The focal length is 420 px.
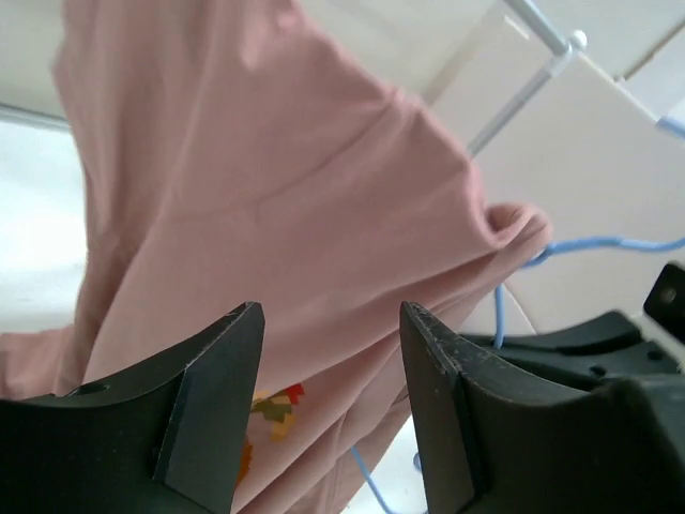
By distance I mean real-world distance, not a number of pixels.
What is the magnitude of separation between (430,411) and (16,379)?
39.9 centimetres

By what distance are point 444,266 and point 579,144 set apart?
0.720 meters

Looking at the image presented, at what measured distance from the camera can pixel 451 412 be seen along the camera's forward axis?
0.253 ft

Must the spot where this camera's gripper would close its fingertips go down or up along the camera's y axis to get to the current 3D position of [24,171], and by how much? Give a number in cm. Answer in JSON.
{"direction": "up", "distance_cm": 12.8}

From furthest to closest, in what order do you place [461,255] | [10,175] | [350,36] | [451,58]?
[451,58]
[350,36]
[10,175]
[461,255]

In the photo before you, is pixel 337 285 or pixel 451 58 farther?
pixel 451 58

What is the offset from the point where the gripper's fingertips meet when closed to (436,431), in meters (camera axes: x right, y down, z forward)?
(0.026, 0.020, -0.058)

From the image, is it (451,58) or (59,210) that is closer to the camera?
(59,210)

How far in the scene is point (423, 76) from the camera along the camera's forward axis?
91.3cm

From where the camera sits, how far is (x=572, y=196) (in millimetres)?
765

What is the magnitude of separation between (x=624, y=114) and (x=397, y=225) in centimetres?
72.3

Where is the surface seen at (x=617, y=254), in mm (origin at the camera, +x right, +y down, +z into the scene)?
(470, -15, 718)

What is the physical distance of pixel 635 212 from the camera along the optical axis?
697 millimetres

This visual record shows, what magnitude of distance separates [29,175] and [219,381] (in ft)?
1.851

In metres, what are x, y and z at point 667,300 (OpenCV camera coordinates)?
(0.195, 0.023, 0.251)

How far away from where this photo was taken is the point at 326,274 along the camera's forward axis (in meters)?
0.203

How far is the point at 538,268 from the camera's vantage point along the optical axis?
81.2 cm

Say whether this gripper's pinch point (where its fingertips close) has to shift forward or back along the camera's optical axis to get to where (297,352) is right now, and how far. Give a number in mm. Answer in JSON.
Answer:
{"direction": "forward", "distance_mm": 60}

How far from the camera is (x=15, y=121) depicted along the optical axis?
54.4 cm

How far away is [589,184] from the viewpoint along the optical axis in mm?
745

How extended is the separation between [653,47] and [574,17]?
21.35 inches

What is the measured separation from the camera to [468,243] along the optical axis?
17.8 centimetres

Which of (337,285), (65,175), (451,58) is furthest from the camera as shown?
(451,58)

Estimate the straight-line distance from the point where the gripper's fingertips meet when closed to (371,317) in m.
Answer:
0.054

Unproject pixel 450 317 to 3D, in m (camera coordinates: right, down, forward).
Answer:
(0.050, 0.026, 0.201)

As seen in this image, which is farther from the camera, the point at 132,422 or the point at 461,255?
the point at 461,255

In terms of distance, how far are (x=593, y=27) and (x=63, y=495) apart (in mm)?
1355
